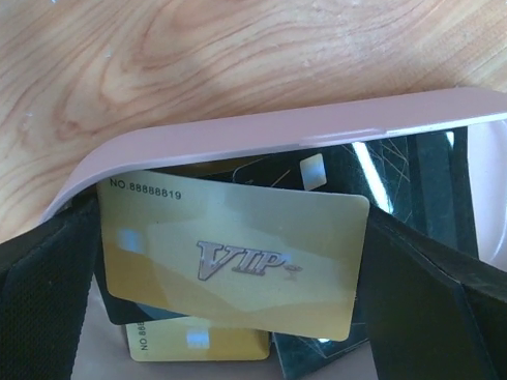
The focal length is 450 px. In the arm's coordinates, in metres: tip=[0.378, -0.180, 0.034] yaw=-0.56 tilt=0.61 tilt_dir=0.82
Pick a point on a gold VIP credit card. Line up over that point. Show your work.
Gold VIP credit card: at (232, 255)
Going straight down, the gripper lands at: (230, 202)
Offset right in the image ≈ -0.002 m
Offset up in the image ≈ -0.007 m
Image right, in the arm's axes = (cos(yaw), sin(yaw)) = (cos(-0.56), sin(-0.56)) = (0.847, -0.531)
Image up, in the arm's axes = (-sin(yaw), cos(yaw)) = (0.531, 0.847)
Move = offset right × image right + offset up × image up = -0.002 × (0.847, -0.531) + (-0.007) × (0.531, 0.847) = (-0.005, -0.005) m
New position = tip + move = (0.378, -0.180) + (-0.005, -0.005) = (0.373, -0.185) m
Length of the move = √((-0.005)² + (-0.005)²) = 0.007 m
Lined up before the move (within 0.02 m)? 0.007 < 0.02, so yes
